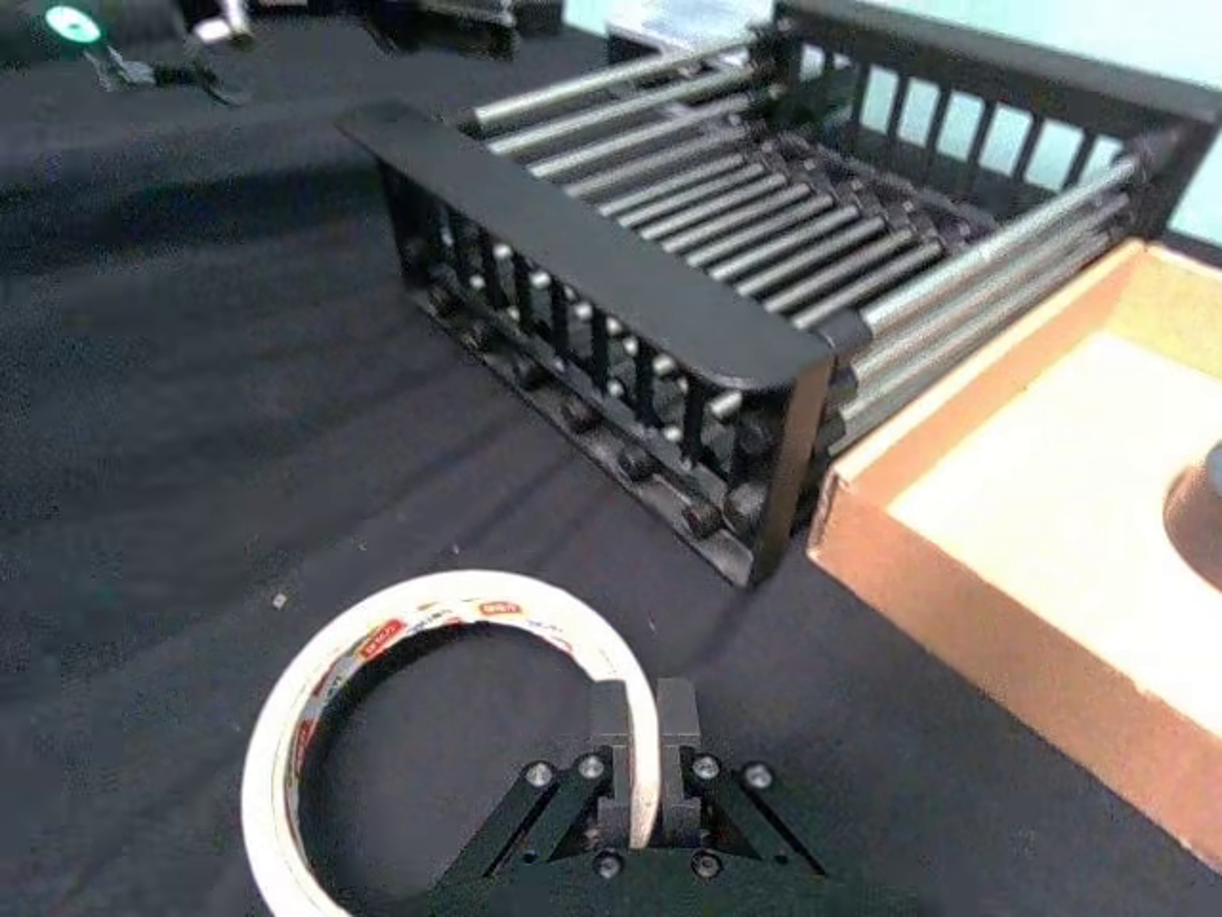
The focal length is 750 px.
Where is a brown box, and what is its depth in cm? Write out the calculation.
Location: (995, 516)
Endpoints: (810, 555), (1177, 555)
Apparent size = 1177 - 810 = 367 px
Real size ≈ 11.9 cm
Distance from the camera = focal length · real size / apparent size = 750 · 11.9 / 367 = 24.3 cm
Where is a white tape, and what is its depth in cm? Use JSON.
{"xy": [478, 597], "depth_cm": 19.9}
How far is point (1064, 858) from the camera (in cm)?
17.7
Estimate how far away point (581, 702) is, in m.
0.21
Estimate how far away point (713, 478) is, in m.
0.24
